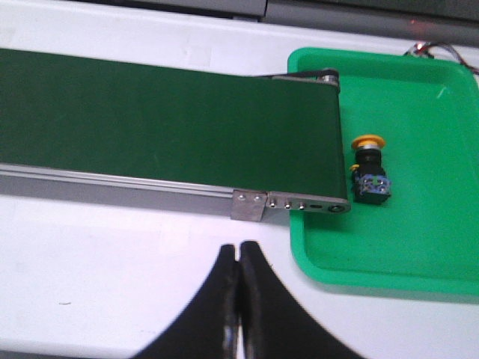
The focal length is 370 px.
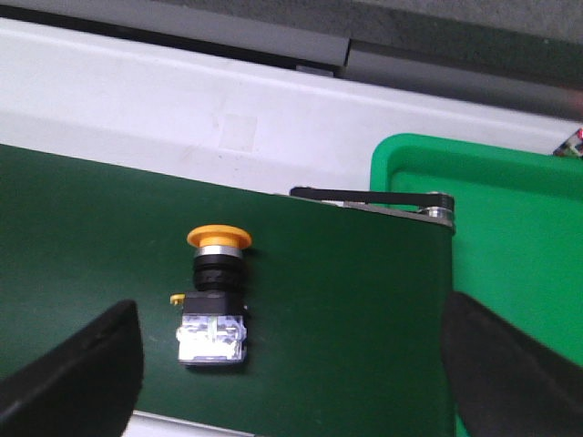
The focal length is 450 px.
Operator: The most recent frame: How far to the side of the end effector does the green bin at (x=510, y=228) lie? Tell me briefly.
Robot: Around 18.5 cm right.
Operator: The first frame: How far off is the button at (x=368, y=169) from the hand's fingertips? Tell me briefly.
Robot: About 33.0 cm.
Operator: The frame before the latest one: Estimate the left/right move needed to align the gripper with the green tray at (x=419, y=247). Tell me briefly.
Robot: 19.2 cm right or so.
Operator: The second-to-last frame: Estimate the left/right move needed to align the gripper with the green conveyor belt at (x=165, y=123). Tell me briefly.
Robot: Roughly 7.8 cm left for the green conveyor belt at (x=165, y=123).
